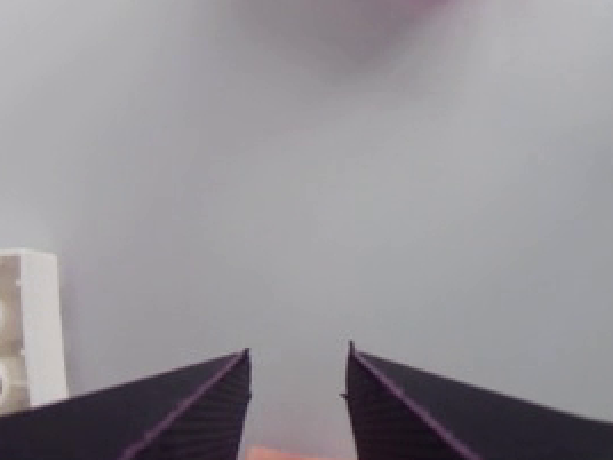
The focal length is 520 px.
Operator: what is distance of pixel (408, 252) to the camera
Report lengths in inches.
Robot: 5.2 inches
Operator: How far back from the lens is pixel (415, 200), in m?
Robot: 0.134 metres
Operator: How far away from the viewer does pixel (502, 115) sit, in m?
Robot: 0.138 metres
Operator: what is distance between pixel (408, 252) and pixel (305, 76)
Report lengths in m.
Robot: 0.055 metres
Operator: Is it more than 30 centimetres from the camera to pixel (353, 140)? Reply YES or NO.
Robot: NO
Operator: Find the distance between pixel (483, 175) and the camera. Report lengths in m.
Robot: 0.135 metres
